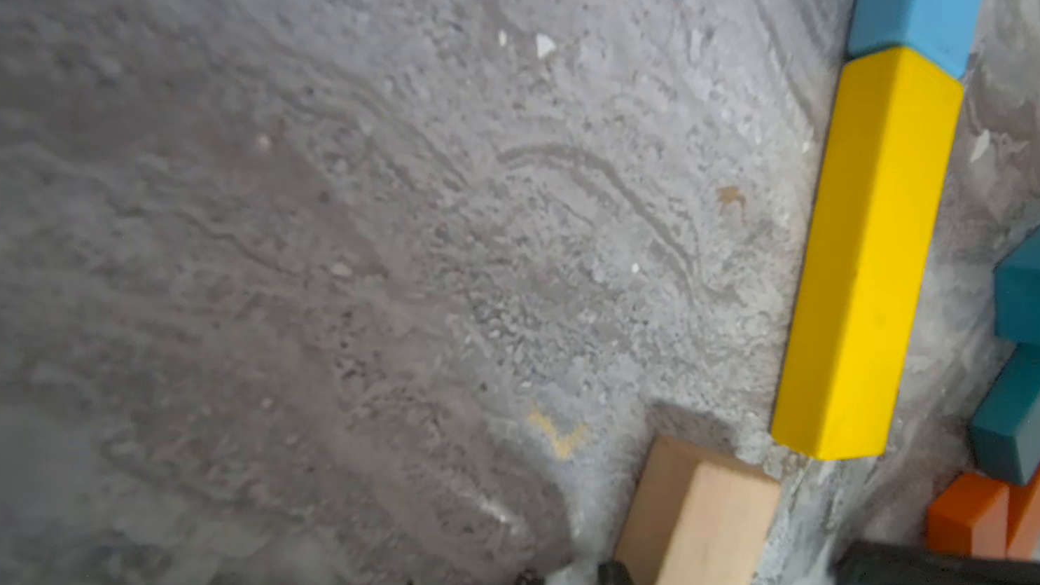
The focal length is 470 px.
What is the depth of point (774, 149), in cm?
10.9
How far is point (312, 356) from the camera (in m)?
0.070
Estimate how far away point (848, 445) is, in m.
0.115
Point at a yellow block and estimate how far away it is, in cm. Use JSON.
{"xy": [898, 101], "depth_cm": 10.4}
